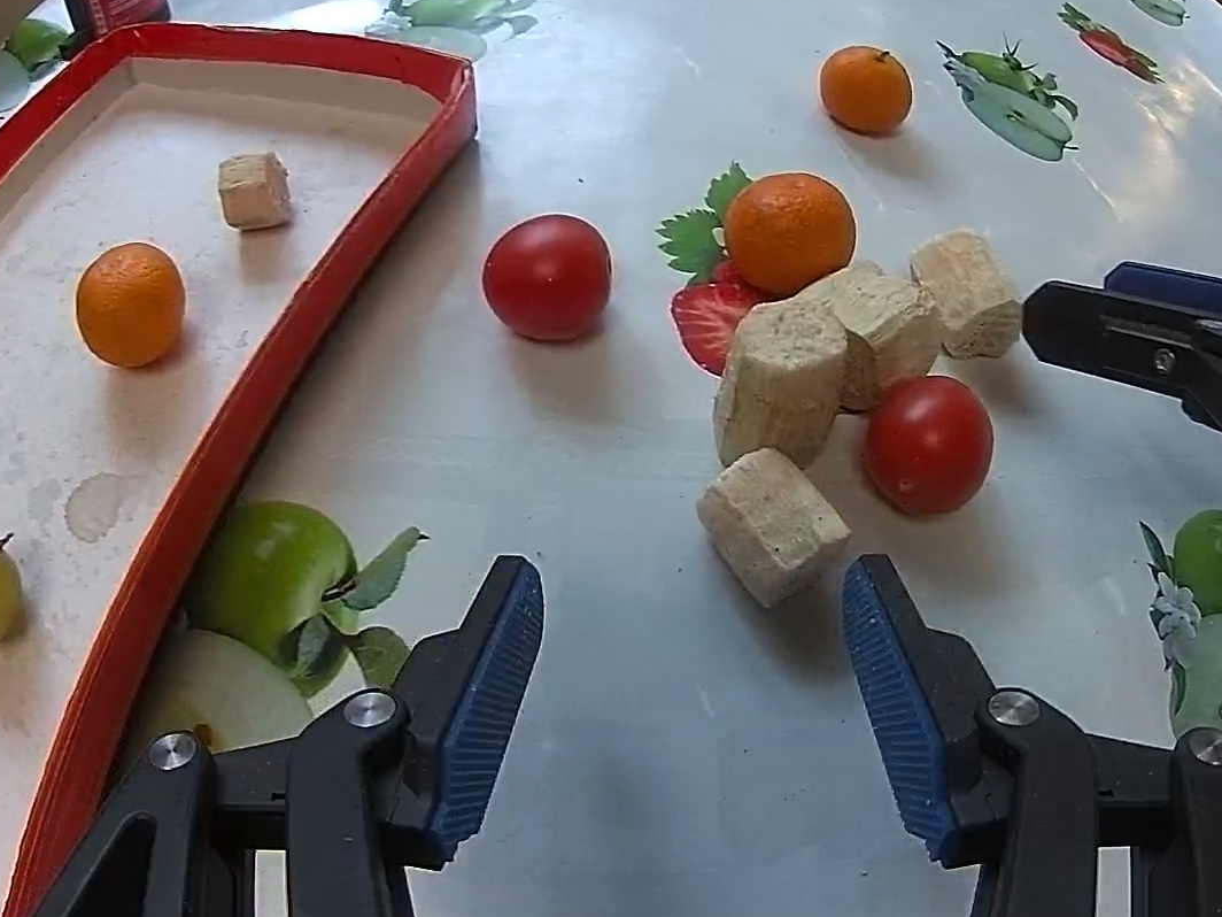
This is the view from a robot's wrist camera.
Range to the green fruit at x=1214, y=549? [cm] approximately 17.3 cm
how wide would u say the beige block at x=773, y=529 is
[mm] approximately 24 mm
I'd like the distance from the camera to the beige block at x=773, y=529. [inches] approximately 5.4 in
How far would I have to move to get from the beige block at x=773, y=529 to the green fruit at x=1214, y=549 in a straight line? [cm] approximately 15.4 cm
